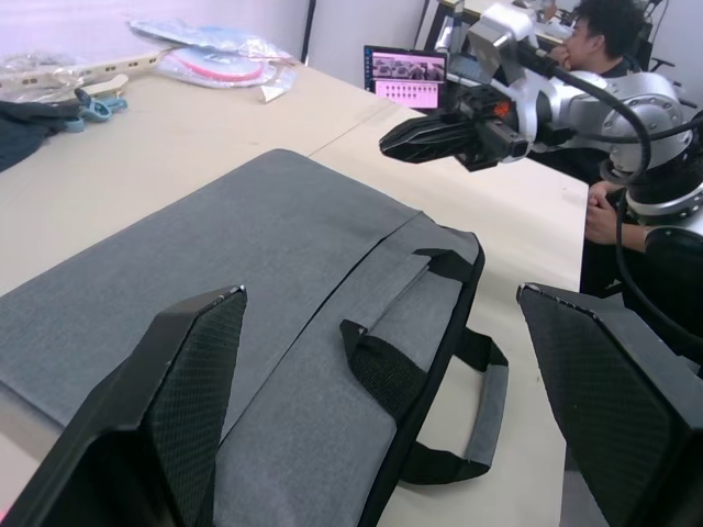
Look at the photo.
Say whether the point at (212, 206) is located less than 19 cm from the camera that shot this.
A: Yes
B: No
Answer: B
what is distance of the point at (342, 119) to the camera
A: 73 cm
B: 44 cm
Answer: A
Is it the case that the point at (300, 238) lies farther from the camera than the point at (223, 470)?
A: No
B: Yes
Answer: B
What's the distance from my viewpoint to the point at (483, 327)?
A: 19 cm
B: 42 cm
C: 4 cm
D: 9 cm
Answer: B
